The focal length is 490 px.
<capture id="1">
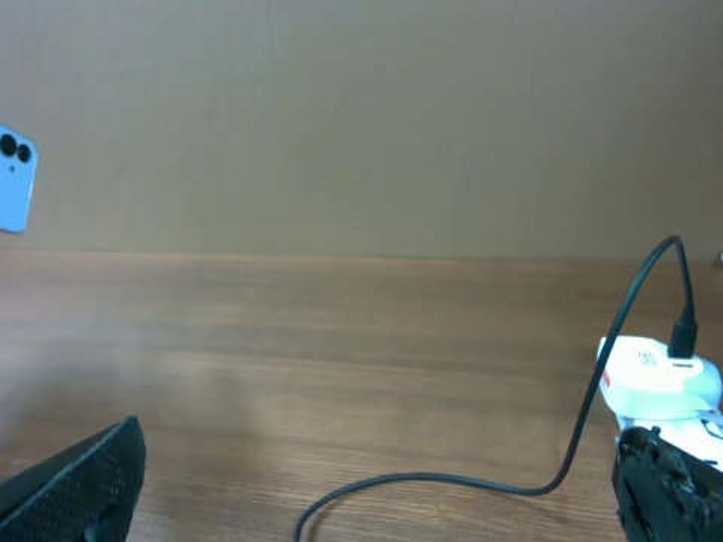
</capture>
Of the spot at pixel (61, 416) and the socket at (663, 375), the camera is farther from the spot at pixel (61, 416).
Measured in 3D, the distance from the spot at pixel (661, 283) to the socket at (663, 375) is 0.275 m.
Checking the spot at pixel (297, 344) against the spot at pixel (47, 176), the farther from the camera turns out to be the spot at pixel (47, 176).
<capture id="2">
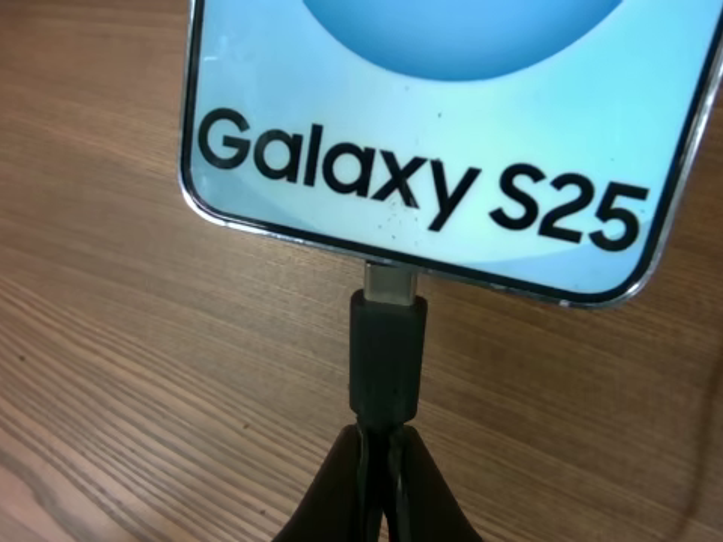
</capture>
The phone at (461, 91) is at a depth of 0.066 m.
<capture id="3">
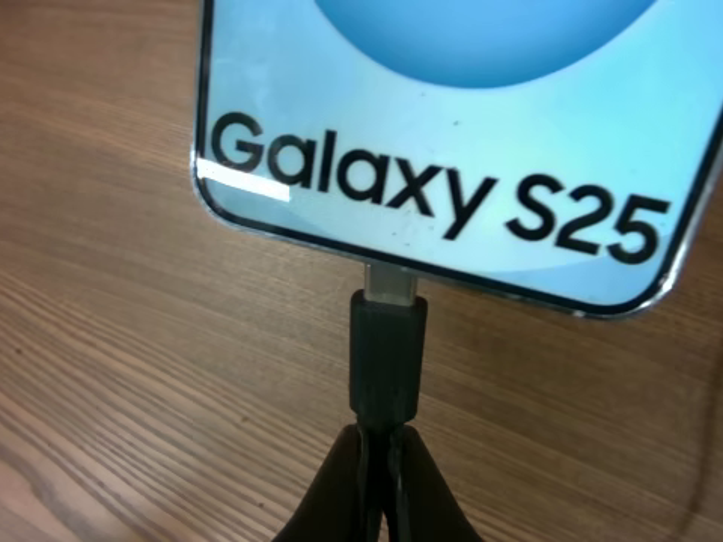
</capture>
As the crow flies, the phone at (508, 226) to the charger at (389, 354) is 0.034 m.
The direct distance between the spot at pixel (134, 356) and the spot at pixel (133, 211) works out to 0.109 m.
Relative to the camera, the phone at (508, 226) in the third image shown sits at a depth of 0.066 m.
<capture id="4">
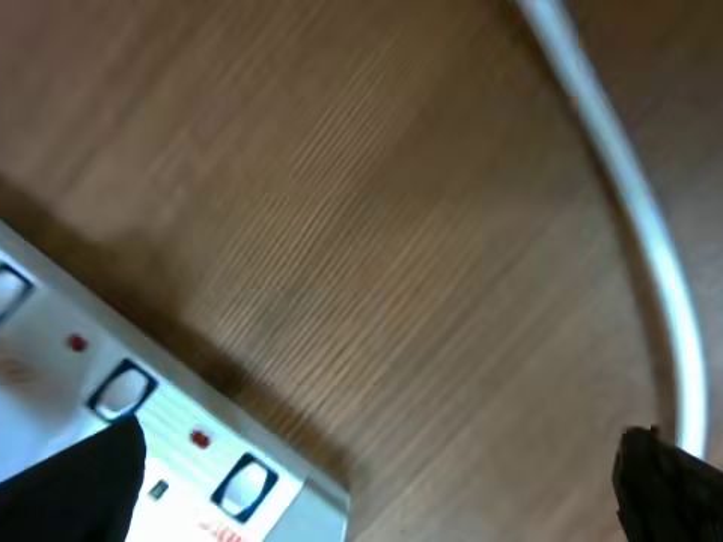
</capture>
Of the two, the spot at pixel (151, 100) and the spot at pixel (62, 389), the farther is the spot at pixel (151, 100).
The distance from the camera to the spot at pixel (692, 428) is 0.183 m.
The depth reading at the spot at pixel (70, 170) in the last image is 0.187 m.
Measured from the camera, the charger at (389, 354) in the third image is 0.088 m away.
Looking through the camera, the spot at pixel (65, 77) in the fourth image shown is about 0.184 m away.
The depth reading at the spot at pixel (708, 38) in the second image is 0.059 m.
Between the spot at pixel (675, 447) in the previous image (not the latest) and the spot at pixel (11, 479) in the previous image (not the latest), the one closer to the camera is the spot at pixel (675, 447) in the previous image (not the latest).
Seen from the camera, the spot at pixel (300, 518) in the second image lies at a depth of 0.060 m.
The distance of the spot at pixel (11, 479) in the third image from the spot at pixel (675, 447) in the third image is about 0.435 m.
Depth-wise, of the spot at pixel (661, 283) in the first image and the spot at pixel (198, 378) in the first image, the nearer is the spot at pixel (198, 378) in the first image.
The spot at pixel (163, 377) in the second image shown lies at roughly 0.344 m from the camera.
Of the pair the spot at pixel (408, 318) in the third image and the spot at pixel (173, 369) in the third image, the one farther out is the spot at pixel (173, 369) in the third image.
